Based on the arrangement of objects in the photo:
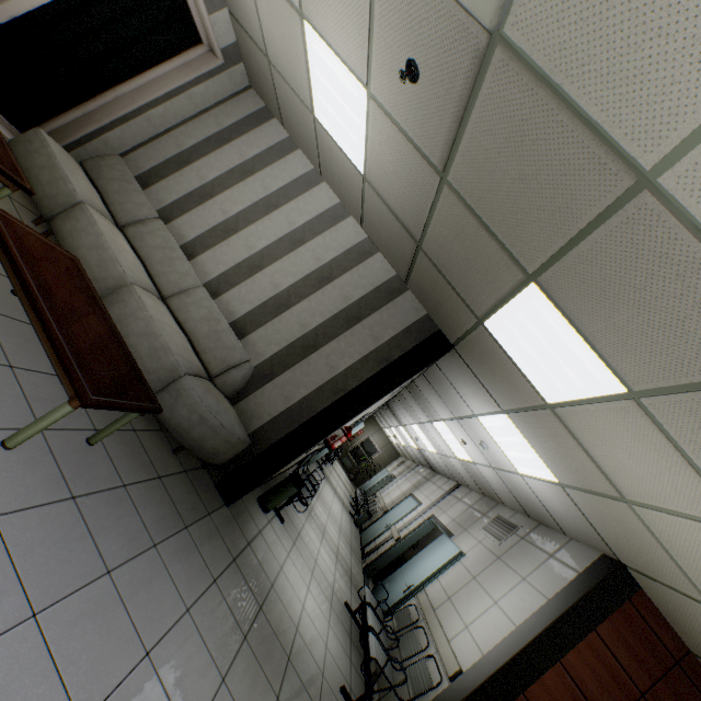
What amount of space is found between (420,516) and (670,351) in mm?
8729

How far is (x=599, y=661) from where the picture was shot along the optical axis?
3.67 metres

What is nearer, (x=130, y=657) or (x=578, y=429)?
(x=130, y=657)

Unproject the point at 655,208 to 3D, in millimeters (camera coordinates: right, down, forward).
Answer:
(1345, -626, 1546)

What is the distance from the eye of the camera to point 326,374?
4.36m

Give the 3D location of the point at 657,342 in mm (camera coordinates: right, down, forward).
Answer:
(1680, -45, 1916)

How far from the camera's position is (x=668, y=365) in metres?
1.94

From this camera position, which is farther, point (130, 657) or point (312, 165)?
point (312, 165)

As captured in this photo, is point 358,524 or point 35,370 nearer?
point 35,370

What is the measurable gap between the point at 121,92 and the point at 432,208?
4.57 m

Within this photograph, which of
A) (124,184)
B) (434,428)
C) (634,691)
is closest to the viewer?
(634,691)

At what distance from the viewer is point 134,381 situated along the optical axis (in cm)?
258

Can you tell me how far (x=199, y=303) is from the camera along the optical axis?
14.5 ft

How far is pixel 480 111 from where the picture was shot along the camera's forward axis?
204 cm

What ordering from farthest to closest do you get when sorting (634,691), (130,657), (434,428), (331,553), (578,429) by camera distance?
1. (434,428)
2. (331,553)
3. (634,691)
4. (578,429)
5. (130,657)

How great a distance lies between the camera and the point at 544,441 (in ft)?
12.4

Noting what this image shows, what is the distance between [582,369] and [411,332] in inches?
84.5

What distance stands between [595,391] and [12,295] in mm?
4604

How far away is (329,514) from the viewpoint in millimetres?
8961

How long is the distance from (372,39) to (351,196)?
199cm

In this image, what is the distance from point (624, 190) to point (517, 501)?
5630 mm

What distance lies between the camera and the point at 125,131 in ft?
16.1

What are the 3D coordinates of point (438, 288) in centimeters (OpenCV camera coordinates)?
(96, -68, 383)
